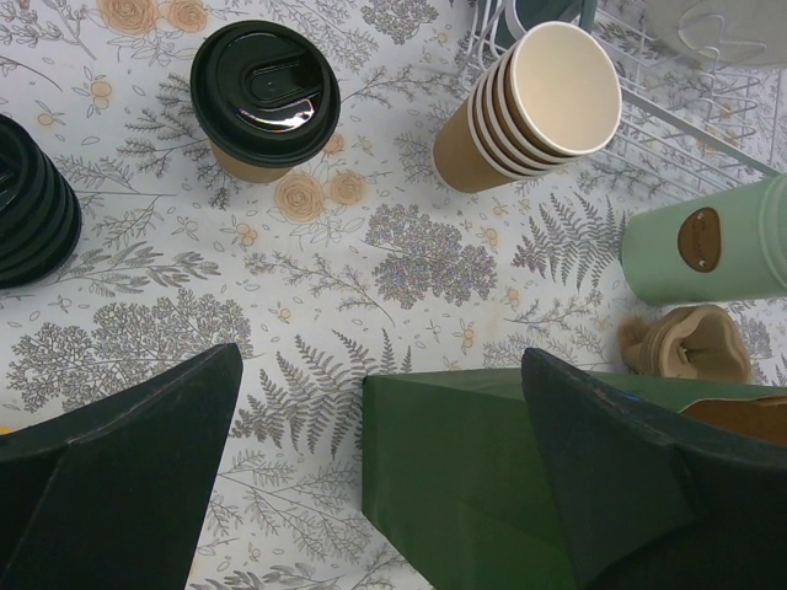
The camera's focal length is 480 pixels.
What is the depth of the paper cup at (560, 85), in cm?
30.1
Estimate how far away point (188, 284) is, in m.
0.35
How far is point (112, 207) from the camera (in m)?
0.34
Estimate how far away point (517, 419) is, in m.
0.20
